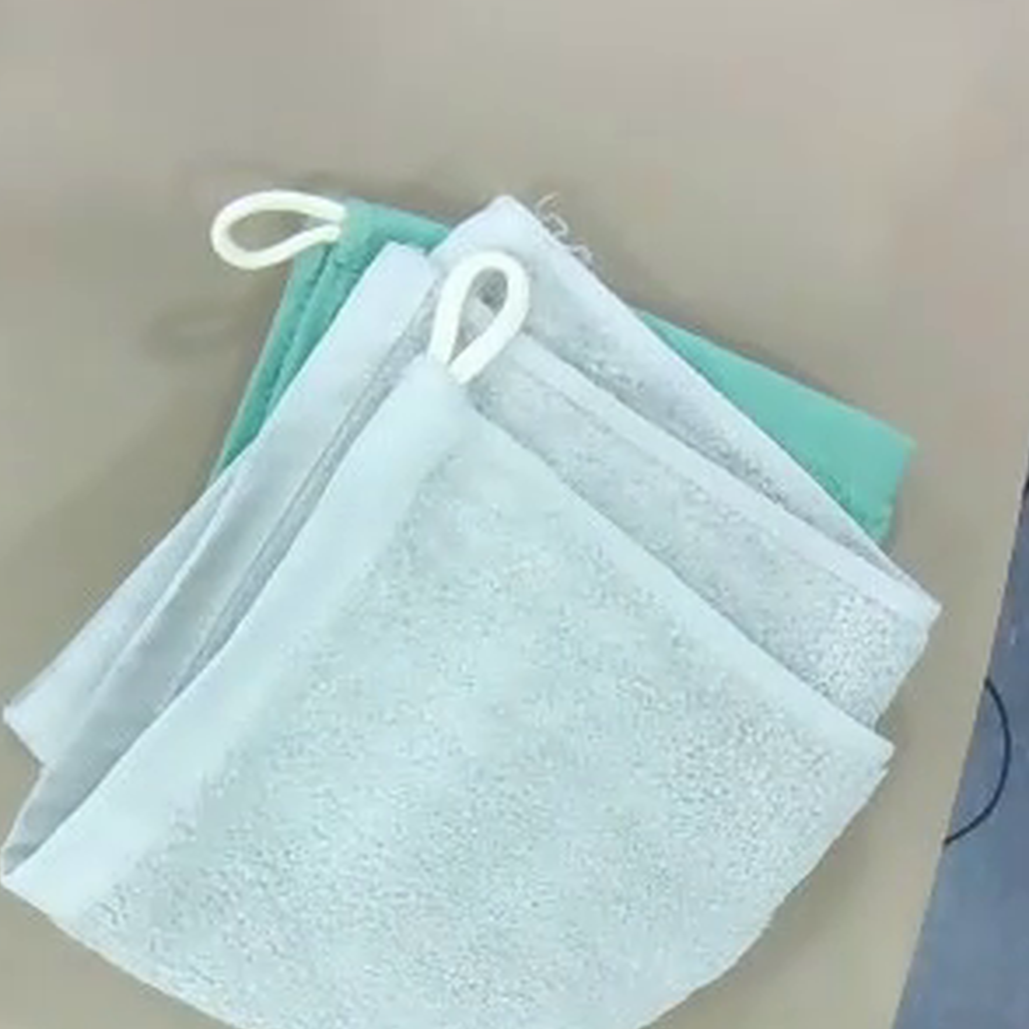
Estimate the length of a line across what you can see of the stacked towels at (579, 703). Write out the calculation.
Real size ≈ 18.2 cm
Endpoints: (174, 528), (848, 820)
Apparent size = √((848 − 174)² + (820 − 528)²) = 735 px
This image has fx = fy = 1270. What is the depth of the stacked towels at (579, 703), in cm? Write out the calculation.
Depth = focal length × real size / apparent size = 1270 × 18.2 / 735 = 31.4 cm
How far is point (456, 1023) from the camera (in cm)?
31.7
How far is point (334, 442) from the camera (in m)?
0.302
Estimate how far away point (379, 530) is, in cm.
29.5
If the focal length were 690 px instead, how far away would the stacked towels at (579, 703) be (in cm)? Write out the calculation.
Depth = focal length × real size / apparent size = 690 × 18.2 / 735 = 17.1 cm
